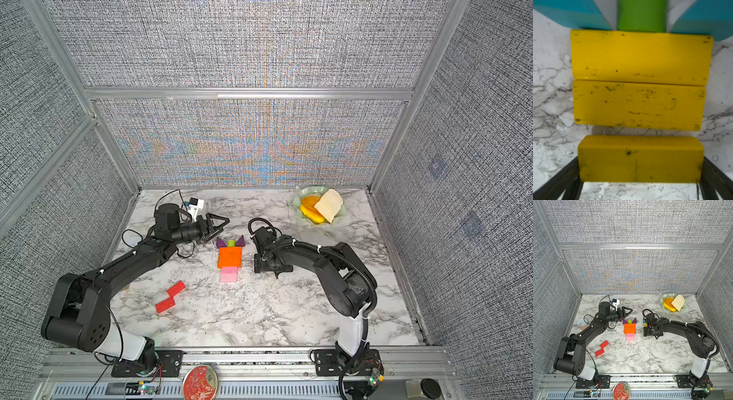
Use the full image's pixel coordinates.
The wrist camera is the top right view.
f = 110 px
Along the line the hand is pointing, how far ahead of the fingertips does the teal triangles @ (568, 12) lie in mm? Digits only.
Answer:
6
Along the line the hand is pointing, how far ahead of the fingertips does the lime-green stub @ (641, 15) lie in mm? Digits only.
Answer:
18
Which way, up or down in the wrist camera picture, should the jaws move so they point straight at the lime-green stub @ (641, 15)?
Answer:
up
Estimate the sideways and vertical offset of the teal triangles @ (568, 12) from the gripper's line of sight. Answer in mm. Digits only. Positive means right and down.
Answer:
[-38, -99]
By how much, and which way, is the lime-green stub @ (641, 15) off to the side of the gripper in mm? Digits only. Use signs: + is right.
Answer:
-1
